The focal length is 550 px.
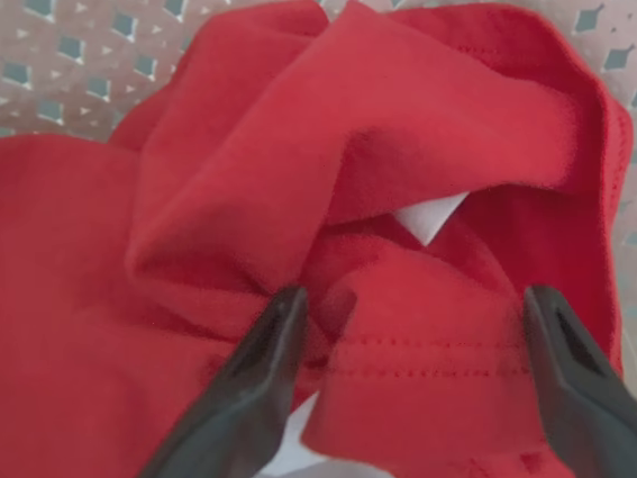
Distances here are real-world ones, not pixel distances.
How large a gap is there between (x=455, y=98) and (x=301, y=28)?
0.158 ft

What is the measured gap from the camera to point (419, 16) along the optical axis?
14.4cm

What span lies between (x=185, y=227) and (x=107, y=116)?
6.3 centimetres

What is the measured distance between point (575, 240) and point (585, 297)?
0.047 ft

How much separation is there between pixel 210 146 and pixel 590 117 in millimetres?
90

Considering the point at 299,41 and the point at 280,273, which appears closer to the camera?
the point at 280,273

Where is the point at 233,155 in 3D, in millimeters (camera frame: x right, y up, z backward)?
(-16, 16, -112)

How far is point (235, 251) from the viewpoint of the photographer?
116 mm

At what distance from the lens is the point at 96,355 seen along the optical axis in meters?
0.115

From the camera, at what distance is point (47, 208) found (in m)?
0.133

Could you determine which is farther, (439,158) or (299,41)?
(299,41)

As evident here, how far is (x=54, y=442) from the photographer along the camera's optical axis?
110 millimetres

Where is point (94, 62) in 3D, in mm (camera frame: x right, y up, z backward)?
(-52, 42, -144)

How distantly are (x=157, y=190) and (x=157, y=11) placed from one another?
45mm

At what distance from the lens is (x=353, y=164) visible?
0.117m

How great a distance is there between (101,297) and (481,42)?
0.351ft

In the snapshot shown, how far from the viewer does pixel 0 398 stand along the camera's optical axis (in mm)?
115

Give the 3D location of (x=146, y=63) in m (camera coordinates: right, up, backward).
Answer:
(-0.043, 0.045, -0.153)

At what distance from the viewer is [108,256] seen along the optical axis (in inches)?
4.99

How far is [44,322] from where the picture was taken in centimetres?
12.0
